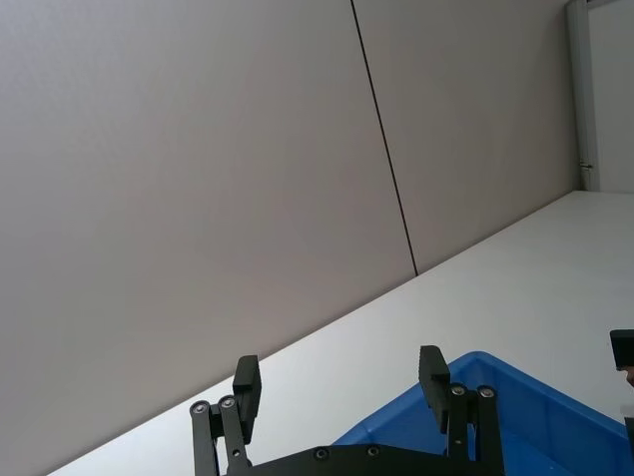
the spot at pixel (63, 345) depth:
433 millimeters
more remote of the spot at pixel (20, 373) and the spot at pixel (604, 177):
the spot at pixel (604, 177)
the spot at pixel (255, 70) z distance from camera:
483 millimeters
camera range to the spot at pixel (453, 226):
671 millimeters
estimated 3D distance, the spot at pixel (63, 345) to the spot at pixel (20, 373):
46 millimeters
